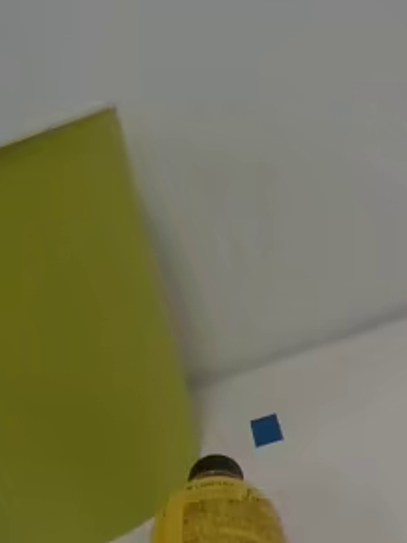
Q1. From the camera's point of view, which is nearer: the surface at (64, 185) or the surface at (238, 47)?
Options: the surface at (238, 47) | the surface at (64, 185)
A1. the surface at (64, 185)

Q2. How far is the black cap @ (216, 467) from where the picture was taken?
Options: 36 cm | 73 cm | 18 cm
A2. 36 cm

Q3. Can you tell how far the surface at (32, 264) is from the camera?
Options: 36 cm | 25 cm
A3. 36 cm

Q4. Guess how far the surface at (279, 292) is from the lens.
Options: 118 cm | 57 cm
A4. 57 cm

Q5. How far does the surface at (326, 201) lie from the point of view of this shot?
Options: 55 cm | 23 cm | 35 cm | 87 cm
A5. 55 cm

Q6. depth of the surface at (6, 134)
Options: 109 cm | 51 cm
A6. 51 cm

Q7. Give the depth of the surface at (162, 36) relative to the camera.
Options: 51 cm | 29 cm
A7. 51 cm

